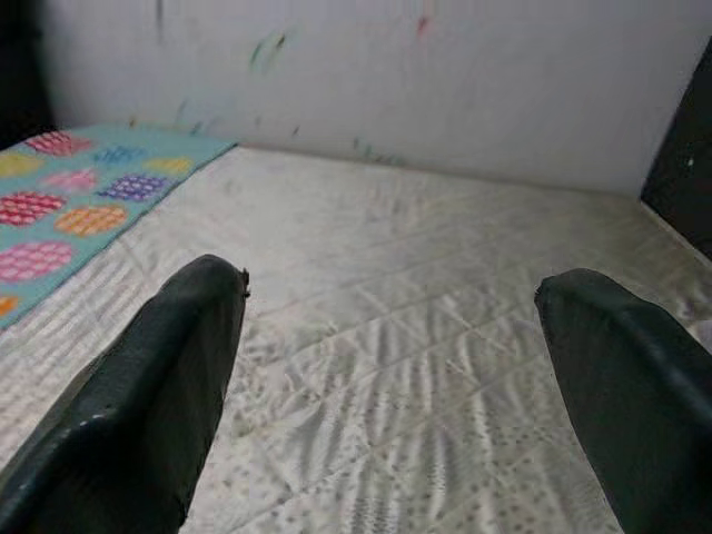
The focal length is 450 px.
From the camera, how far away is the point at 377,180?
119.7cm

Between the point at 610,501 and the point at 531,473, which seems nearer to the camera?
the point at 610,501

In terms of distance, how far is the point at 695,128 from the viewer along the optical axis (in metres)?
1.07

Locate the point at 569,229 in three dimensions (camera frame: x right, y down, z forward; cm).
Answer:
(48.7, -7.4, 104.6)

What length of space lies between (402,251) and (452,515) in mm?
516

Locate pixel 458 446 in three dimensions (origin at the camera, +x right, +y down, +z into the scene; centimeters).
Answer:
(11.7, 21.6, 52.7)

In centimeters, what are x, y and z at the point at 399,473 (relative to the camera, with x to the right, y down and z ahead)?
(4.5, 23.0, 49.0)

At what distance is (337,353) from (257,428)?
15.8 cm

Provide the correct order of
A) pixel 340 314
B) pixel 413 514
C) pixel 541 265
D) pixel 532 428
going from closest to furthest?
pixel 413 514 → pixel 532 428 → pixel 340 314 → pixel 541 265

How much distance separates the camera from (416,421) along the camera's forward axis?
1.809 ft

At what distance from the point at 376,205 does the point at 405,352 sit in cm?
49.2

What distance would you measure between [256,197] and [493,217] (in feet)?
1.82

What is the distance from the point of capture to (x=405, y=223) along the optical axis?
100.2 centimetres

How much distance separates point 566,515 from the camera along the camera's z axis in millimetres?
469

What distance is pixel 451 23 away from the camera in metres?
1.12

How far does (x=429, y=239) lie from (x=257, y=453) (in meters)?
0.58

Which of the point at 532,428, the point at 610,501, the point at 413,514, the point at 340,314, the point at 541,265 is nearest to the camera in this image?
the point at 610,501

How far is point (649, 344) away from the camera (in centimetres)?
6.9

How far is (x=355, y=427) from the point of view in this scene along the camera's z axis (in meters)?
0.54

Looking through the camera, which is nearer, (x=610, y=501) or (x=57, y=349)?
(x=610, y=501)

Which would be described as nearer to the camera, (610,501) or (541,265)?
(610,501)

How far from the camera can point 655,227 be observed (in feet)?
3.58

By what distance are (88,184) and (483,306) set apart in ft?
2.91
